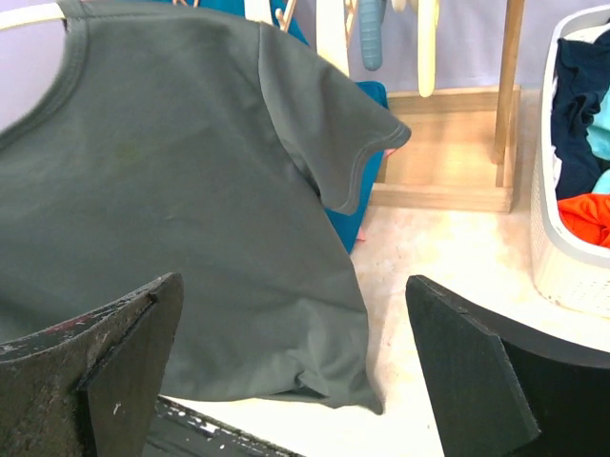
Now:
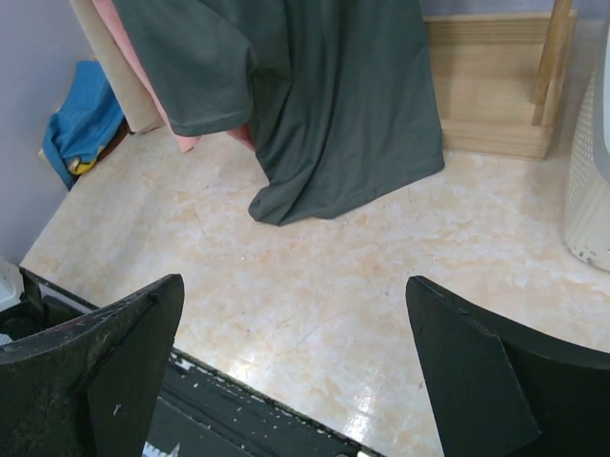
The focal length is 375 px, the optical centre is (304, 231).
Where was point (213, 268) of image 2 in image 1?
hidden
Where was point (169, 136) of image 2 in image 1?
hidden
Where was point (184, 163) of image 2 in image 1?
hidden
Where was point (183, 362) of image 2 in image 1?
[208, 425]
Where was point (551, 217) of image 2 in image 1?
[522, 264]
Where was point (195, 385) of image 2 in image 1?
[222, 446]
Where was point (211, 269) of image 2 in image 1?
hidden
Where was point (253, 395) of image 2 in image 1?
[277, 450]
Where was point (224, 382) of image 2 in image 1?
[249, 440]
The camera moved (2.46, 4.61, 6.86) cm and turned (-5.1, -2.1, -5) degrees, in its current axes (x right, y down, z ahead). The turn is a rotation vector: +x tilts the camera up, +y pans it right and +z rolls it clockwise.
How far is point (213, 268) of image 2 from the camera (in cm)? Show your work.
Same point in image 1: hidden, so can't triangulate
Depth by eye: about 61.0 cm
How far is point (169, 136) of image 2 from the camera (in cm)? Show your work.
Same point in image 1: hidden, so can't triangulate
Depth by eye: about 80.4 cm
